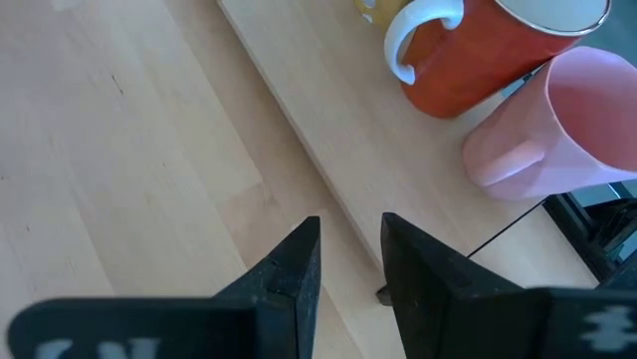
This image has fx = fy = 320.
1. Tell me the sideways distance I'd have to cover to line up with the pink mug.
Right: 13.0 centimetres
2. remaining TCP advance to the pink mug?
9.1 centimetres
